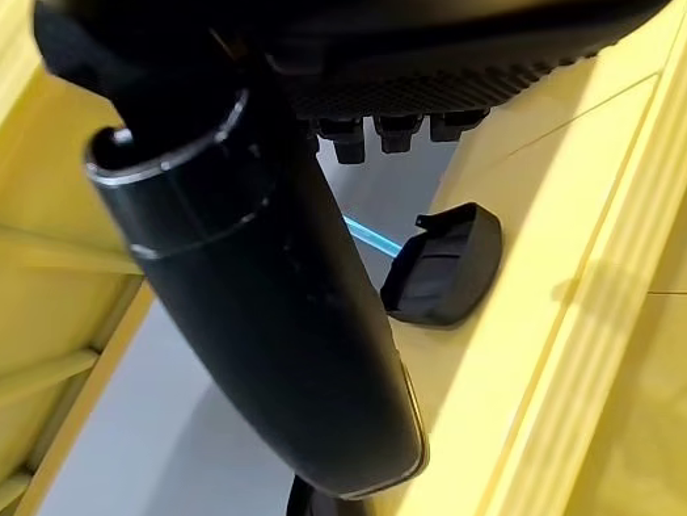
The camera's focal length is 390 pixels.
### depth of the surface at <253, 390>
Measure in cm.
6.6

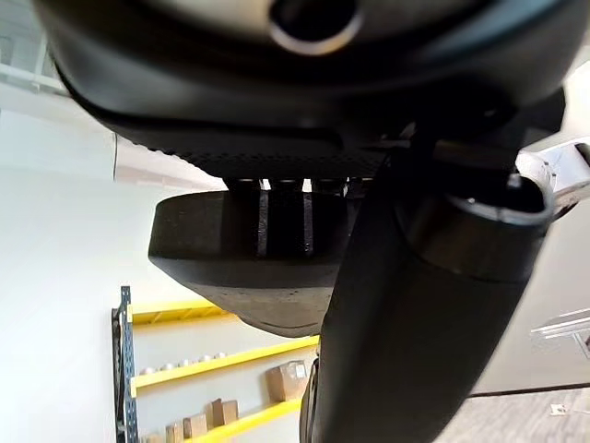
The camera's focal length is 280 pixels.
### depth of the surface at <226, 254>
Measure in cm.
10.4

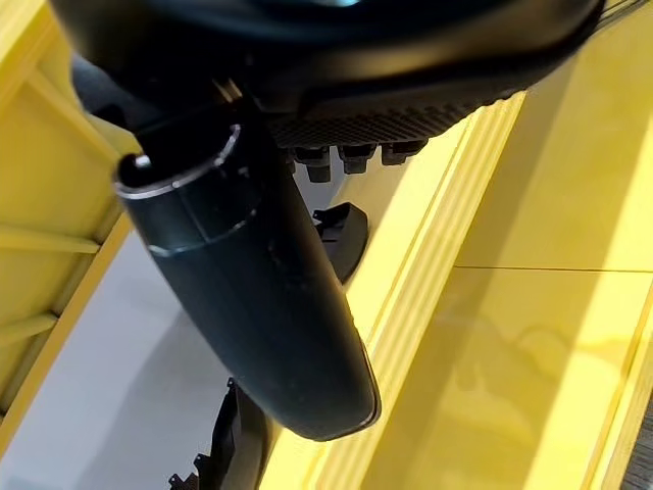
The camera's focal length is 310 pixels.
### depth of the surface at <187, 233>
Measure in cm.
5.2

